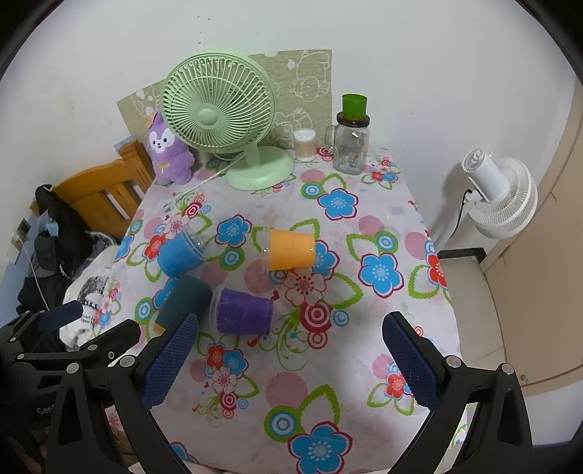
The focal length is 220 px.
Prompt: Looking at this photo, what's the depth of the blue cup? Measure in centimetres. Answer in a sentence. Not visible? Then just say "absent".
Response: Along the camera's viewing axis, the blue cup is 34.9 centimeters out.

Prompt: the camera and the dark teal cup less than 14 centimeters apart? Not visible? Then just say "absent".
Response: No

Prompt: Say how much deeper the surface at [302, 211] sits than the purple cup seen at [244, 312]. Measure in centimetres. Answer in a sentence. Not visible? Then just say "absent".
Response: The additional distance from the camera to the surface at [302, 211], beyond the purple cup seen at [244, 312], is 16.9 centimeters.

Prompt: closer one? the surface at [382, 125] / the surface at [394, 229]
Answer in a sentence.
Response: Out of the surface at [382, 125] and the surface at [394, 229], closest to the camera is the surface at [394, 229].

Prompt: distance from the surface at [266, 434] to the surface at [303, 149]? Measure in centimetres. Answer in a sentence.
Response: A string stretched from the surface at [266, 434] to the surface at [303, 149] would measure 58.1 centimeters.

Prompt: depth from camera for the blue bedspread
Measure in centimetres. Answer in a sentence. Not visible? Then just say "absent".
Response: absent

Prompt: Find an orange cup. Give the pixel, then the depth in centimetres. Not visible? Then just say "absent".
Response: [292, 250], 33.3 centimeters

